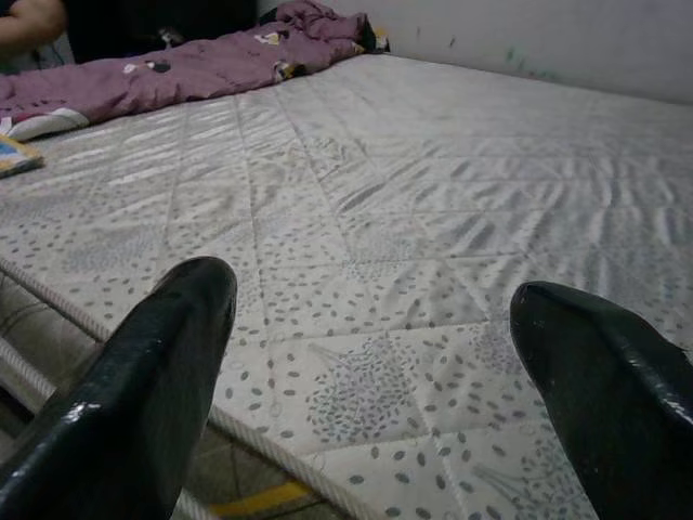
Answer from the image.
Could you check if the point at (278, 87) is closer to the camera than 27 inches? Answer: No.
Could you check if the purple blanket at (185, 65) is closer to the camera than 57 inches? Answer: Yes.
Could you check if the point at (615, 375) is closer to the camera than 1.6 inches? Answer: No.
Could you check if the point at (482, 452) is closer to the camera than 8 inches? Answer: No.
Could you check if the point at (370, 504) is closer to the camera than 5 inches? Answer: No.
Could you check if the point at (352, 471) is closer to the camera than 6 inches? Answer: No.
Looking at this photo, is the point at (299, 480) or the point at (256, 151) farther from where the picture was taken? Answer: The point at (256, 151).
